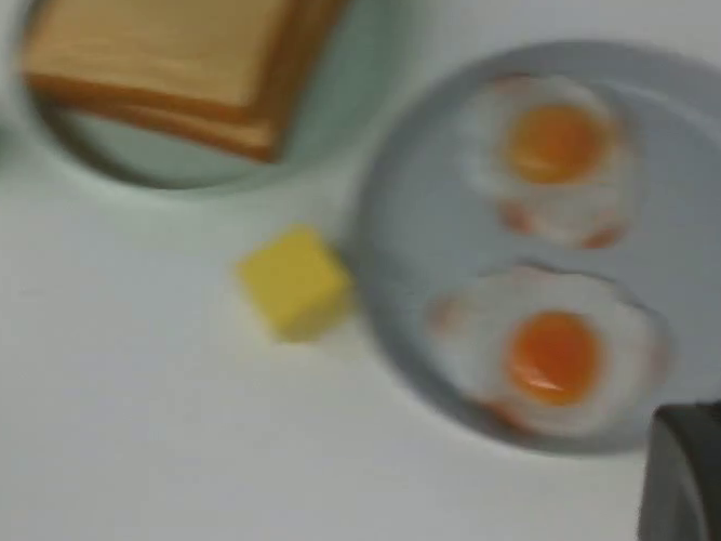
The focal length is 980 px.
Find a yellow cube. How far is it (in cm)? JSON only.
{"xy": [292, 274], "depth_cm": 38.9}
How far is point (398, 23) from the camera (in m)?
0.475
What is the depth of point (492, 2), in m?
0.476
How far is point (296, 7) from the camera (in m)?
0.445
